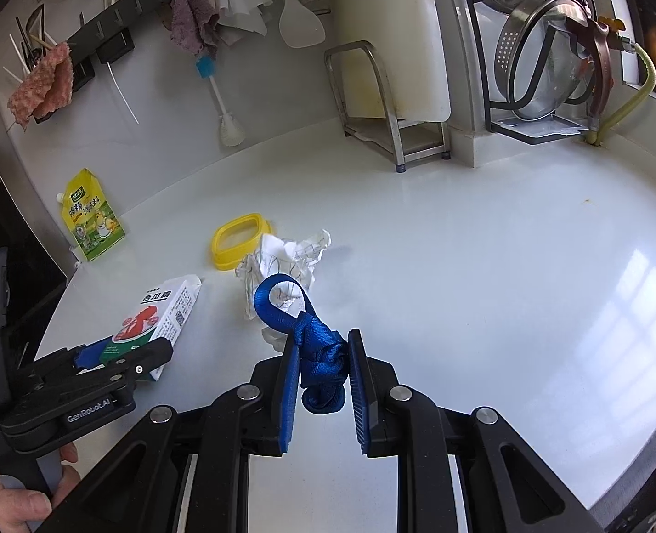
In camera coordinates, the point at [419, 88] has a depth of 8.6 inches.
In camera coordinates, the point at [415, 417] has a depth of 2.6 inches.
In camera coordinates, the point at [459, 494] has a depth of 3.3 inches.
In camera coordinates, the point at [327, 316] has a depth of 7.9 inches.
